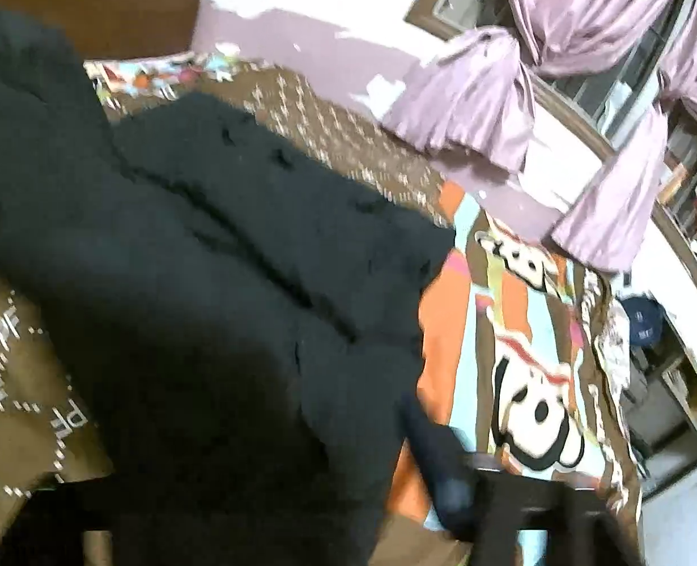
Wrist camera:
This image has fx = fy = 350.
How far is the surface at (209, 30) from where the picture was taken, in millimetres? Digits only.
Answer: 1164
How far is the surface at (238, 39) away from the surface at (415, 345), in millimetres? Digits only.
Answer: 1474
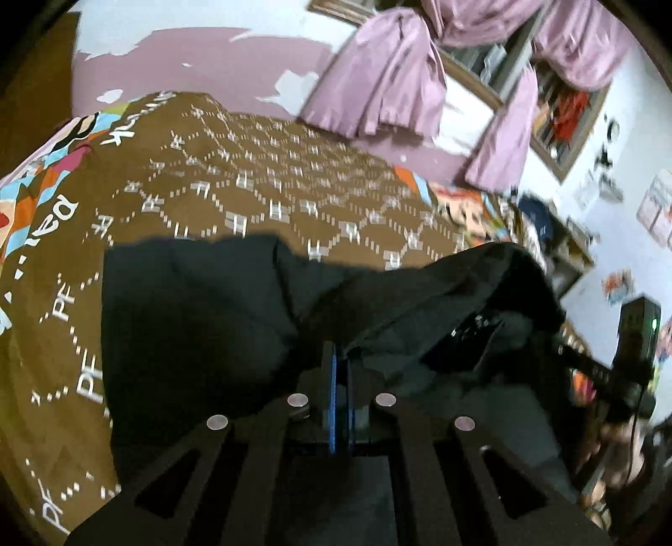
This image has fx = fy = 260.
How far is the surface at (327, 232) from where the picture was taken, in millimetres? Digits only.
Answer: 336
How far is the surface at (453, 115) away from the surface at (327, 232), in millimetres? Digits only.
Answer: 930
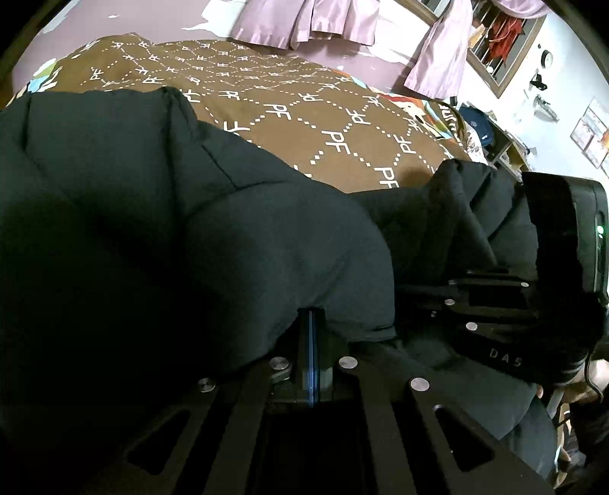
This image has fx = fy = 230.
How far is the surface at (432, 91) from where the picture was taken, in millimetres? Digits only.
Answer: 781
How far is the surface at (294, 270) away from the surface at (260, 278), in millimetres? Digits only.
Answer: 16
